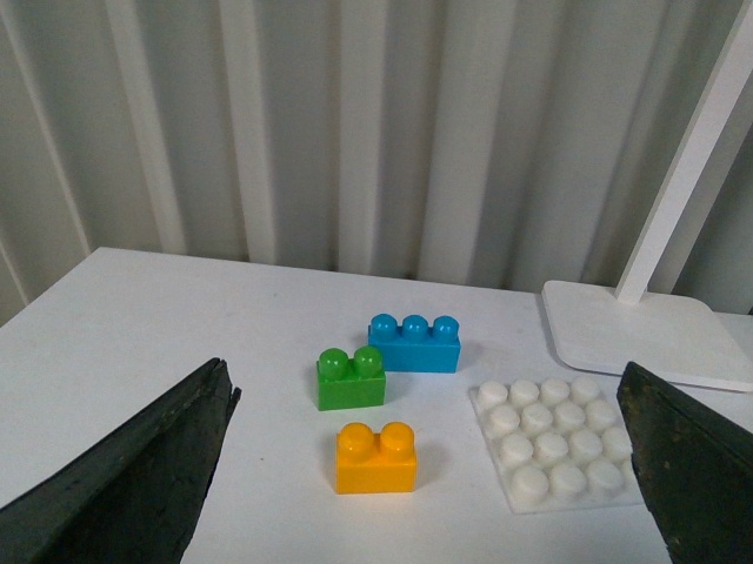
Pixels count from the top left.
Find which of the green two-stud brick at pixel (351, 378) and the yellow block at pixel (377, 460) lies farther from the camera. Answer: The green two-stud brick is deeper.
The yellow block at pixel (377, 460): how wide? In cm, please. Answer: Around 6.4 cm across.
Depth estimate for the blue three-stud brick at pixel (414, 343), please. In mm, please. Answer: The blue three-stud brick at pixel (414, 343) sits about 488 mm away.
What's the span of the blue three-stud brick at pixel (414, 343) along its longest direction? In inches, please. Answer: It's about 3.8 in long.
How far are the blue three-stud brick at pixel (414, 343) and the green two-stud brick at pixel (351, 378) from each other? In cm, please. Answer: 8.4 cm
